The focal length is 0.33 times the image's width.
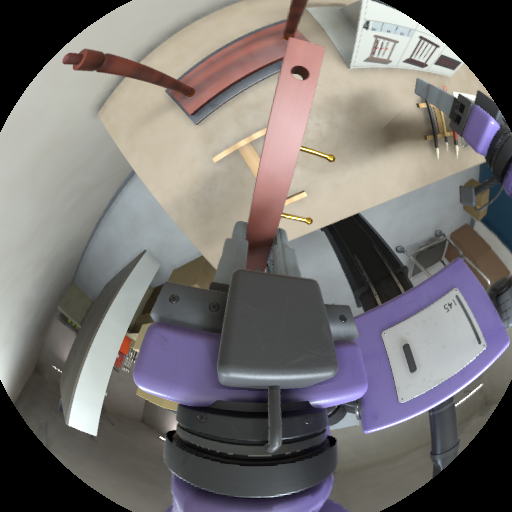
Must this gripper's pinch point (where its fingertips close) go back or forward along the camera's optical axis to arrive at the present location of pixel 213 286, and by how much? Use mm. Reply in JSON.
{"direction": "back", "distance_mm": 72}

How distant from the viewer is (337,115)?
239 millimetres

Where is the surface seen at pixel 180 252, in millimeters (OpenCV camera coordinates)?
(-708, -33, 1501)

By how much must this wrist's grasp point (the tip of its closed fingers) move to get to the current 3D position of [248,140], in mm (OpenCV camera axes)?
(-17, -209, 126)

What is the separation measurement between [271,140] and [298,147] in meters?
0.02

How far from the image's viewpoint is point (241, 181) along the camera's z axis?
351 mm

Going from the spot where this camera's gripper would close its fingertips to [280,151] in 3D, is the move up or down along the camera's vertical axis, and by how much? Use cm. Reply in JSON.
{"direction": "up", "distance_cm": 5.1}

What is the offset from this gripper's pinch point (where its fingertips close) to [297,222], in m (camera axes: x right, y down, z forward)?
(0.101, -0.066, 0.254)

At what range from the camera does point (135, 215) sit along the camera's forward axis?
1245mm

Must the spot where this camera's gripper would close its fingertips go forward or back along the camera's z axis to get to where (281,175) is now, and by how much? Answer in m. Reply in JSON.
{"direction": "back", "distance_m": 0.050}

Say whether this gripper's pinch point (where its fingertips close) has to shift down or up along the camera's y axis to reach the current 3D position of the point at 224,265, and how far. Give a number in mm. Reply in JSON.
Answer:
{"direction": "down", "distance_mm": 23}

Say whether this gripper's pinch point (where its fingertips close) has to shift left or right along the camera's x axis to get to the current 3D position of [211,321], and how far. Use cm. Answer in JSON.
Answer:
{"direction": "left", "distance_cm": 2.0}

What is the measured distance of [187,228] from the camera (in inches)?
17.00

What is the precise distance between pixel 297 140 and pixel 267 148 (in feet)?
0.07

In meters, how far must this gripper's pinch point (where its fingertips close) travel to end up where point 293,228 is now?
0.29

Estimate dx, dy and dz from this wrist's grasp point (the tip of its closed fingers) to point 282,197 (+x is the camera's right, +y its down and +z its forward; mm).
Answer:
(17, -25, -39)

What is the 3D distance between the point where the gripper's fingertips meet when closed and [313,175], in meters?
0.27

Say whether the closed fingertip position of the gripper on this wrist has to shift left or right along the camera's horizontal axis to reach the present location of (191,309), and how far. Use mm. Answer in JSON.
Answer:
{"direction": "left", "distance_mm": 28}

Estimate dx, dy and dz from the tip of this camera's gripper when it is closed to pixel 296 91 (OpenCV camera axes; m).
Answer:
(0.023, -0.085, -0.088)

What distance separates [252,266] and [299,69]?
0.17m
